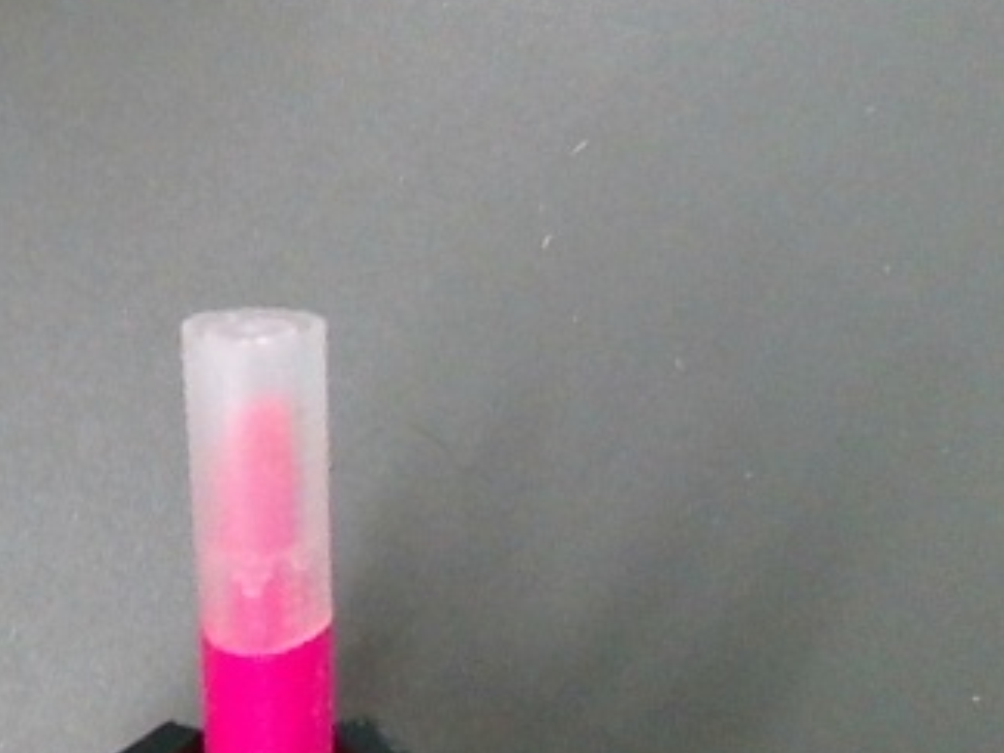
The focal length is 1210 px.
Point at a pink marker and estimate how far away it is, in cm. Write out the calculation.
Location: (255, 364)
Edge pixels: (205, 703), (332, 700)
Span in pixels = sqrt((332 - 205)^2 + (703 - 700)^2) = 127 px
Actual span: about 1.4 cm
Depth = focal length * actual span / span in pixels = 1210 * 1.4 / 127 = 13.3 cm
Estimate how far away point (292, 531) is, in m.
0.129
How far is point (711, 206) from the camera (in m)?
0.305
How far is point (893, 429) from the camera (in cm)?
29.7
